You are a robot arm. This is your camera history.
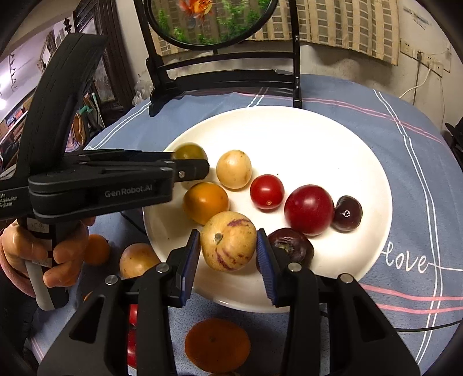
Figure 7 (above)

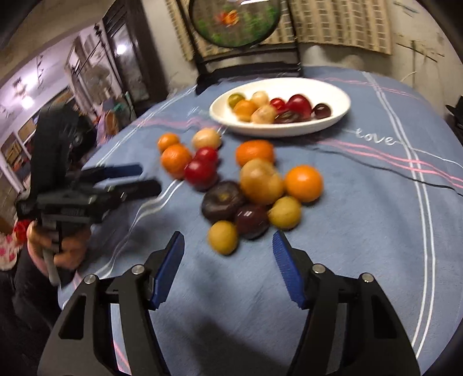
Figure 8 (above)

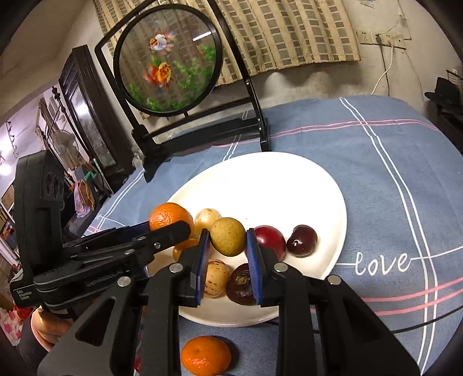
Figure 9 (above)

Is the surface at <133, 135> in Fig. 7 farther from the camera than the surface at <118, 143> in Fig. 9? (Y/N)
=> N
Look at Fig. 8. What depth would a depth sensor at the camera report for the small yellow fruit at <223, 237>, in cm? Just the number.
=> 13.8
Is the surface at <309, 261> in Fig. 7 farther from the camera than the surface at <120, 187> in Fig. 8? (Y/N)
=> N
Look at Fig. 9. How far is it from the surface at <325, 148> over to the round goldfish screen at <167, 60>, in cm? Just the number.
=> 38.4
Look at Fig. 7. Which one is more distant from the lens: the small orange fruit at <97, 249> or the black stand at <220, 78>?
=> black stand
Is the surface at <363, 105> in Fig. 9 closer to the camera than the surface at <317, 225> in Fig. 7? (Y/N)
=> N
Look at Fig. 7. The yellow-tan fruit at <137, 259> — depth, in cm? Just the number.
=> 12.9
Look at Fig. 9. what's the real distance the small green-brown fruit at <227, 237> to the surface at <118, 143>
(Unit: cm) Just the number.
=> 161.5
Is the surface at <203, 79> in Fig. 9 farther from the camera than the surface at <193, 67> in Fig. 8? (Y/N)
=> N
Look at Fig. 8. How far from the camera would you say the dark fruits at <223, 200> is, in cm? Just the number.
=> 16.4
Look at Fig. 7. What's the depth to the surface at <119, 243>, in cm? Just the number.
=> 16.9
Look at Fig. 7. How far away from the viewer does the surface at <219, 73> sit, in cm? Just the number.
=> 34.1
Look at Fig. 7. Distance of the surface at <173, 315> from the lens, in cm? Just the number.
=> 11.8
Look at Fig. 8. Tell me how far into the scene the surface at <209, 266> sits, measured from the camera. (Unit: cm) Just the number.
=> 14.0
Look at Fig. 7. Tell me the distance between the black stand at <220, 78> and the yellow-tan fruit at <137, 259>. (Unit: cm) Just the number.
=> 38.5
